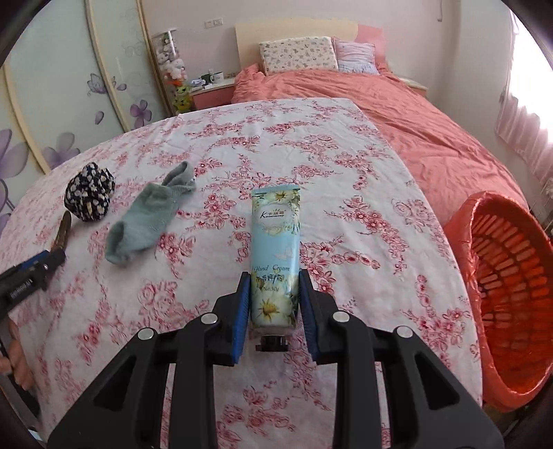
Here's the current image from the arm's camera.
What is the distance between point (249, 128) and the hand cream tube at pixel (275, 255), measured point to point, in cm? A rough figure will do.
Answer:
22
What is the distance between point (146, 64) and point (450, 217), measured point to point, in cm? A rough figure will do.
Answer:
243
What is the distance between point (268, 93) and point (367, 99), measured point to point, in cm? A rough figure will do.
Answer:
60
